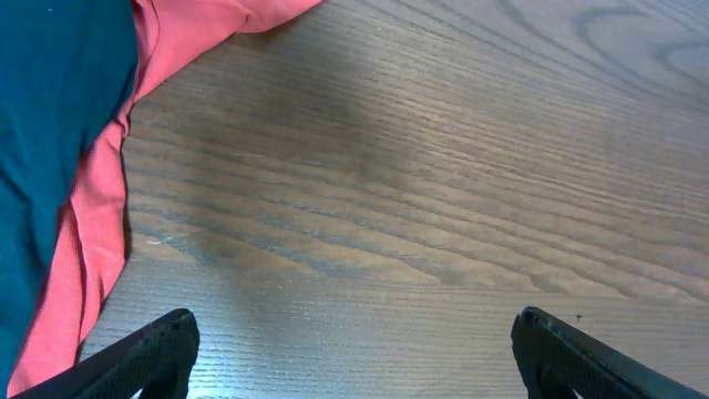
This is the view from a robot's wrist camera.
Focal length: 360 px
Query: The navy garment at column 68, row 38: nearer than 50 cm to the end effector's fingertips? (yes/no)
Result: Yes
Query: How far are you from the cloth at column 183, row 27? Measure from the fingertips. (Unit: centimetres)
Result: 20.7 cm
